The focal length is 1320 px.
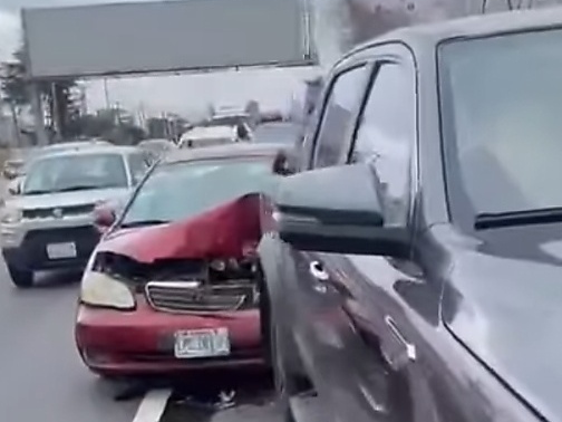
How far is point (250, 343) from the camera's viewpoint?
7.91 metres

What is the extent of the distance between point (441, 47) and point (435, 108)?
1.02 feet

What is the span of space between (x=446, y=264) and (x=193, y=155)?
7306 millimetres

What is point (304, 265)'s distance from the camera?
4.86m

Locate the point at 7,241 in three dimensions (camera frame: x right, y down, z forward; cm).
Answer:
(-317, 36, 1526)

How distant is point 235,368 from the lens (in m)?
8.05

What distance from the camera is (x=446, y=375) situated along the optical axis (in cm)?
262

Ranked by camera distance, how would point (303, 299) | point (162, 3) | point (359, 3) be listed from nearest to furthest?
point (303, 299) → point (359, 3) → point (162, 3)

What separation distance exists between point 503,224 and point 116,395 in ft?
19.1

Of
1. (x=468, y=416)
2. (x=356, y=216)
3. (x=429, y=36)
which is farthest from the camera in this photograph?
(x=429, y=36)

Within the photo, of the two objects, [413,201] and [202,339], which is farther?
[202,339]

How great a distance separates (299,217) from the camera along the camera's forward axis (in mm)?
3306

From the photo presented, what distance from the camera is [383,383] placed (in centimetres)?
332

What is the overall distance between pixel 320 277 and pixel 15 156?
210ft

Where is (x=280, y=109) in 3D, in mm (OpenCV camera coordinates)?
(-15, -2650, 34541)

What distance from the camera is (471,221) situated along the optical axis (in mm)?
3173

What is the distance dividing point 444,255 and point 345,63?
226 cm

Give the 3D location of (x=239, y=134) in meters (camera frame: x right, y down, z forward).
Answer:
(-0.96, -1.75, 30.19)

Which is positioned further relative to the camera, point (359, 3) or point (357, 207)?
point (359, 3)

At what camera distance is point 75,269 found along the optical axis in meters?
15.5

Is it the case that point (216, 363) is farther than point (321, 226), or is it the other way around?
point (216, 363)

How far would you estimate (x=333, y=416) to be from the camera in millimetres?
4231

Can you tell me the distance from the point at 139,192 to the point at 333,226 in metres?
6.66
